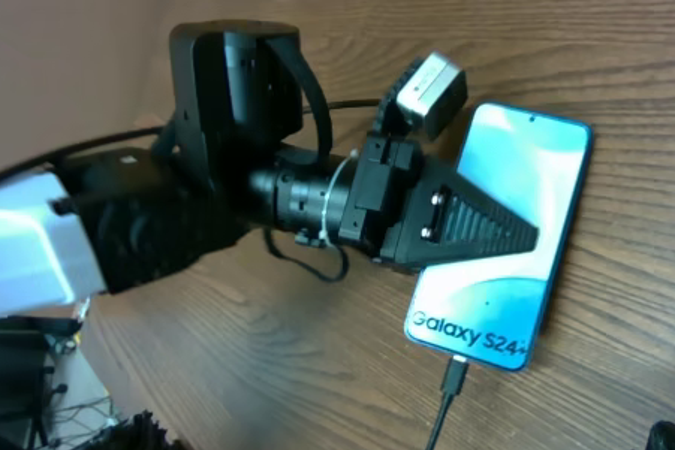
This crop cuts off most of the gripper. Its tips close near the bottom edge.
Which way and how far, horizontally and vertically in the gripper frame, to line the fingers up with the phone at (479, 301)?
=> It's 1.6 inches right and 2.6 inches down in the gripper's frame.
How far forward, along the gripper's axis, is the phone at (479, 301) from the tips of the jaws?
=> Something like 7.1 inches.
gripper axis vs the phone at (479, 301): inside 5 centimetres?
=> No.
